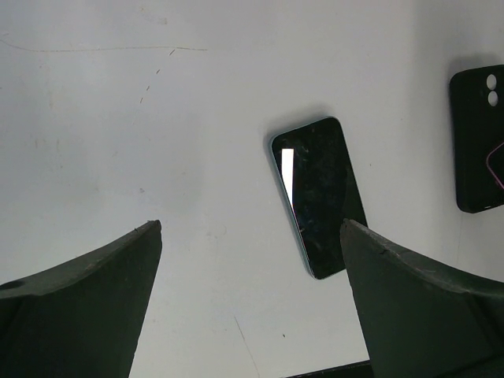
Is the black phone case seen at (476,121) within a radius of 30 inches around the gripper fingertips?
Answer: yes
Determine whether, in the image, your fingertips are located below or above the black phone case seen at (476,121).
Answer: below
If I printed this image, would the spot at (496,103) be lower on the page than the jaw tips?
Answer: no
